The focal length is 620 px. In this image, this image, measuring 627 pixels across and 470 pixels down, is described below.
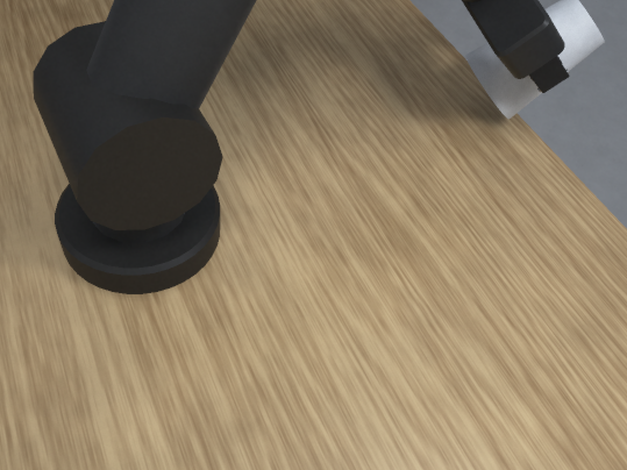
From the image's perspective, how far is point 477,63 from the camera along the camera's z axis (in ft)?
2.105

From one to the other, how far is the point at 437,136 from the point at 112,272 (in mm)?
371

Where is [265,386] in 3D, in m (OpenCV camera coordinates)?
(-0.036, 0.114, 0.470)

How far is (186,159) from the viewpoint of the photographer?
42.6 centimetres

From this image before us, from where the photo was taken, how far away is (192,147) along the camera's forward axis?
1.378 ft

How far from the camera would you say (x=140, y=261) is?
48.5 centimetres

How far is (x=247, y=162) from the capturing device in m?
0.614

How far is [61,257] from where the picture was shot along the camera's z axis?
1.707ft

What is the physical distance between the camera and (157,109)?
391mm

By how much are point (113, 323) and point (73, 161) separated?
15.0cm

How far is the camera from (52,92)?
422mm

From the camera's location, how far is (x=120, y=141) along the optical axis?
0.385 meters

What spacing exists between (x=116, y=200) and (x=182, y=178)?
0.047 metres

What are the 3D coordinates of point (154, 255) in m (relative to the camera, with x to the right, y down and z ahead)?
(-0.126, 0.016, 0.490)

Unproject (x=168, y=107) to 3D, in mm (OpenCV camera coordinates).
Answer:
(-94, -82, 399)
